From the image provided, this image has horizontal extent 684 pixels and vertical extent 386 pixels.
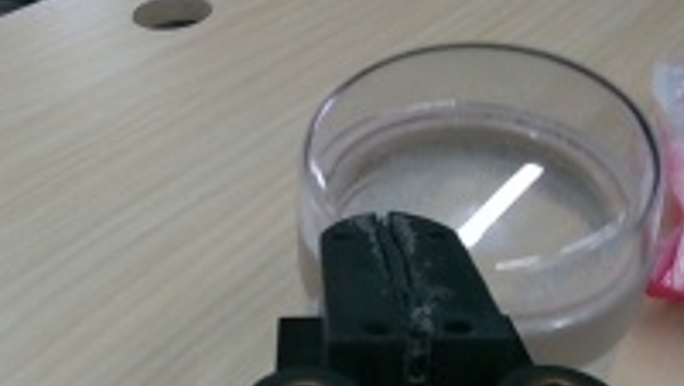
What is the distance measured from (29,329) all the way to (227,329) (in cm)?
7.1

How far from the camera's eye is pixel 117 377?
0.243 meters

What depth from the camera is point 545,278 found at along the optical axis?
0.147m

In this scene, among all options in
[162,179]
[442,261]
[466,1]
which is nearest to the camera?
[442,261]

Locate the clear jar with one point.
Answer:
(483,199)

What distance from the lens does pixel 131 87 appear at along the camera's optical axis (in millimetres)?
392

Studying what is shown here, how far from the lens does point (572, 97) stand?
178 mm

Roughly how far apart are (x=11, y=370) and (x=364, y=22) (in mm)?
289

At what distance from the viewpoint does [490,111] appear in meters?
0.179

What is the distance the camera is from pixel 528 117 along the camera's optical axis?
179mm

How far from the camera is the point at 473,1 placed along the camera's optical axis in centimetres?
47.0

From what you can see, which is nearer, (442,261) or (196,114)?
(442,261)

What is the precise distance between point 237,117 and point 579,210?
225 mm

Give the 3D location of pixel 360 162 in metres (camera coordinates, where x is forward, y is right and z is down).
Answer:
(0.174, 0.004, -0.007)

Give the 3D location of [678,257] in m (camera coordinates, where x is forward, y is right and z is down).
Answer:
(0.253, 0.114, 0.022)

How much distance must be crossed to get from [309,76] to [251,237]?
0.421ft

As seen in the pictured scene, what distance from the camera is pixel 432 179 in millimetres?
176

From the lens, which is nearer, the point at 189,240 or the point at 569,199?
the point at 569,199
